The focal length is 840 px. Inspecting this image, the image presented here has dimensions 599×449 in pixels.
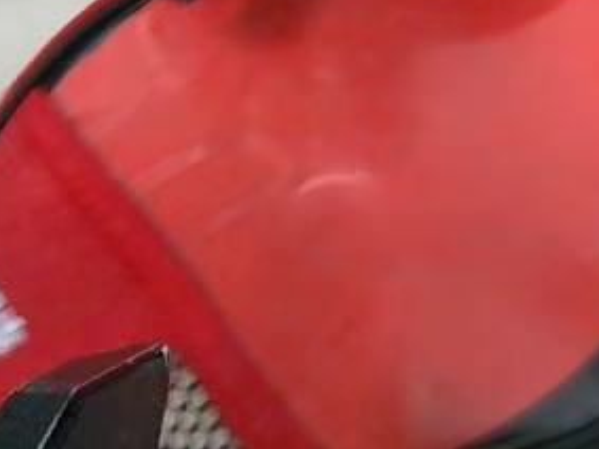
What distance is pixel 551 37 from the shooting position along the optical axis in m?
0.20

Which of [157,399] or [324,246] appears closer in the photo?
[157,399]

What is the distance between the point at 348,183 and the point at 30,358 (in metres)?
0.08

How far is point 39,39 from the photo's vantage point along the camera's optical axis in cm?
25.0

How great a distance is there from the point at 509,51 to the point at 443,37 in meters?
0.02

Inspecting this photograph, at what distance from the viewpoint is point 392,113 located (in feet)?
0.65

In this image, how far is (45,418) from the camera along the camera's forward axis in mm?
75

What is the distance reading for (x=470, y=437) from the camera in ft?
0.50

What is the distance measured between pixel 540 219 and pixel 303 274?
0.172 feet

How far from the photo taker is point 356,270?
0.579 feet

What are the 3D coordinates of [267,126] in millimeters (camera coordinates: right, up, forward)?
(-7, 23, 201)

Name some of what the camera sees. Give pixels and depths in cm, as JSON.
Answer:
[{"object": "red rubber-faced table tennis paddle", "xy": [398, 155], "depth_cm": 19.2}]

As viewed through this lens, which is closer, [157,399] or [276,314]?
[157,399]

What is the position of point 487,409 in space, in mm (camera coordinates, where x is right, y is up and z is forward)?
(36, -36, 156)

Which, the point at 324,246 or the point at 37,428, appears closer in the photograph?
the point at 37,428

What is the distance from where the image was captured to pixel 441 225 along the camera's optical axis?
180 mm

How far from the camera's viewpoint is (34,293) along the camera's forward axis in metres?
0.18

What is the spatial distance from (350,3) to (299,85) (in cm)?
2.9
